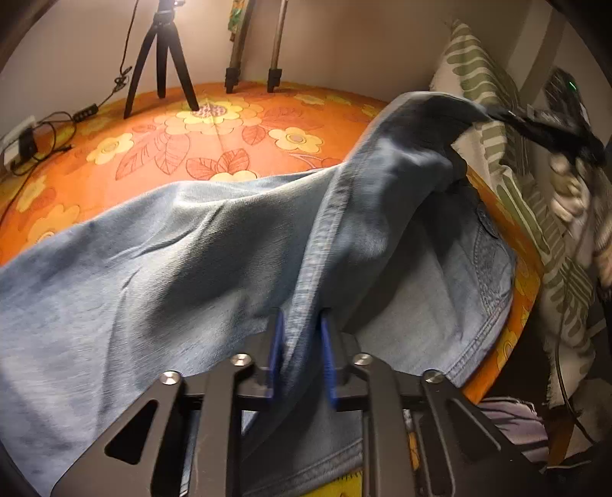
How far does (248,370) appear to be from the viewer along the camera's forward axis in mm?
71

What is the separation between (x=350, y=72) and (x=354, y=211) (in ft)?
1.825

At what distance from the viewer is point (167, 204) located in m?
0.144

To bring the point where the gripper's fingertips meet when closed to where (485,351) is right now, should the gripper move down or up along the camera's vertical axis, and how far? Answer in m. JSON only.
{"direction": "down", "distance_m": 0.047}

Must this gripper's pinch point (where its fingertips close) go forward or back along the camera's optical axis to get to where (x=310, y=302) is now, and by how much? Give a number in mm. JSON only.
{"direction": "back", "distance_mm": 22}

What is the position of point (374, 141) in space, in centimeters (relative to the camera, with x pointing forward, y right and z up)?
(13.4, 4.6, 6.9)

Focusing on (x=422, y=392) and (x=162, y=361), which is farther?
(x=162, y=361)

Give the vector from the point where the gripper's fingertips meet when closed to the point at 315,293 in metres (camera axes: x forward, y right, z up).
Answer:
(-0.021, 0.006, 0.015)

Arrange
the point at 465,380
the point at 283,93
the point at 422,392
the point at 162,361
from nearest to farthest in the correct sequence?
the point at 422,392
the point at 162,361
the point at 465,380
the point at 283,93

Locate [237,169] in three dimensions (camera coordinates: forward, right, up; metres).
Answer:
(0.224, -0.066, 0.082)

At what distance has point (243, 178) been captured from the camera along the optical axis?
0.218 meters

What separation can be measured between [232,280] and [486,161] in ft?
2.150

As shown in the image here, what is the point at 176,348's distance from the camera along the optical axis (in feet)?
0.327

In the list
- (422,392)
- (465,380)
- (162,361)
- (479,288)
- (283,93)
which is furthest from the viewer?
(283,93)

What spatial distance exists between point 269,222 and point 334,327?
6.5cm

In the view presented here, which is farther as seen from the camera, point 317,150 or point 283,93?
point 283,93

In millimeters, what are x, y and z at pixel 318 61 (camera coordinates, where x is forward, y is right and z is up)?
(419, 36, 438)

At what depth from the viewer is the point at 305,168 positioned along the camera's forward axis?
25.0 centimetres

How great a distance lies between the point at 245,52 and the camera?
0.345m

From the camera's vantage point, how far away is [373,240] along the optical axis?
13.0 cm

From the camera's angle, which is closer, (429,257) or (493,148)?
(429,257)

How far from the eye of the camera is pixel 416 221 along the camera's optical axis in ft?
0.654

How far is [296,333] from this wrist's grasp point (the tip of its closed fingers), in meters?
0.029

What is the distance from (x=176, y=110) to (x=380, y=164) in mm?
331

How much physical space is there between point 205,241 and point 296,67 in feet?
1.685

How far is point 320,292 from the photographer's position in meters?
0.112

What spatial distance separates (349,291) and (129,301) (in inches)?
4.98
